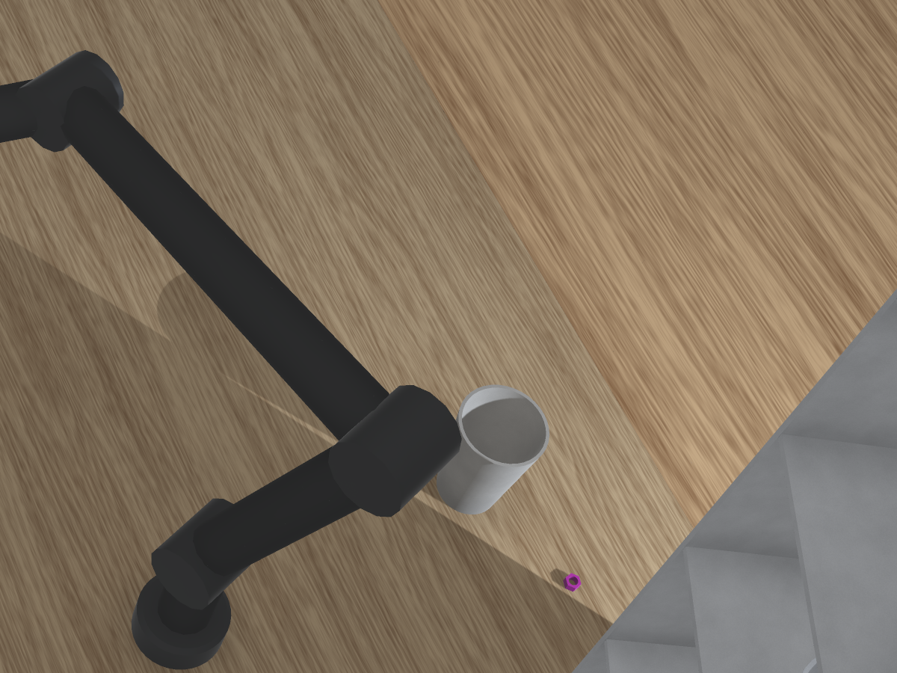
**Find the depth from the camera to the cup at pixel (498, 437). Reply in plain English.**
Along the camera's viewing axis, the cup at pixel (498, 437) is 5.1 feet out.

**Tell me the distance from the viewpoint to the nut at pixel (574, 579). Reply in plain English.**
Along the camera's viewing axis, the nut at pixel (574, 579) is 5.1 feet out.

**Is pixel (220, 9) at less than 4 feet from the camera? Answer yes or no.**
no

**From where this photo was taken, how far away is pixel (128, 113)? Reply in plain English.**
The depth at pixel (128, 113) is 5.6 feet.

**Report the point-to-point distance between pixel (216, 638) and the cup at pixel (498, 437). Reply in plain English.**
Measured in 3D, the distance from pixel (216, 638) to the cup at pixel (498, 437) is 1.0 feet.

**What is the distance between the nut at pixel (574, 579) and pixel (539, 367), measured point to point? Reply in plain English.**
From the nut at pixel (574, 579) to pixel (539, 367) it is 0.7 feet.

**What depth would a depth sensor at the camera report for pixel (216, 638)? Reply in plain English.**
Relative to the camera, pixel (216, 638) sits at a depth of 4.5 feet.

